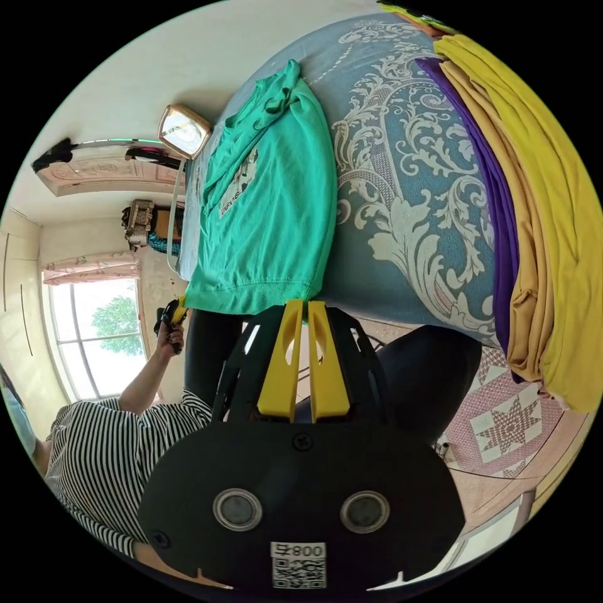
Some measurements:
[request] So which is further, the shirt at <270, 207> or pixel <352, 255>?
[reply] shirt at <270, 207>
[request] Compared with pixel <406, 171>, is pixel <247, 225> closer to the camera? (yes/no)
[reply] No
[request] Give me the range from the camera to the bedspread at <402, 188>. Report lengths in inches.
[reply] 7.3
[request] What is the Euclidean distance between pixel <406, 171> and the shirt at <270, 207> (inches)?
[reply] 11.2
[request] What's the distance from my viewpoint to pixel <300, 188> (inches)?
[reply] 11.5
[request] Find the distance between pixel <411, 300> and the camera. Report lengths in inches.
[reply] 8.0
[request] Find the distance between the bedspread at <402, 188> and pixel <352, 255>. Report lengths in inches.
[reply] 4.9
